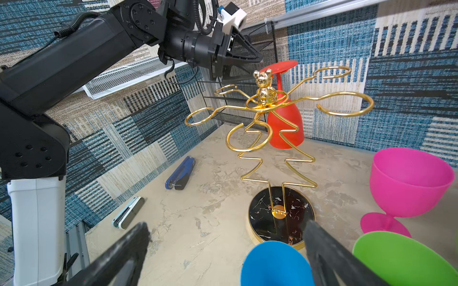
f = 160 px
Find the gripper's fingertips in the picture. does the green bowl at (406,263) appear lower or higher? Lower.
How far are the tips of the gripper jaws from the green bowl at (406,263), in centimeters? About 23.8 centimeters.
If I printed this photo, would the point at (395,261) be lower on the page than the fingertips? Yes.
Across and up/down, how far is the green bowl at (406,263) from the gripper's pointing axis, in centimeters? Right by 20.6 centimeters and down by 11.1 centimeters.
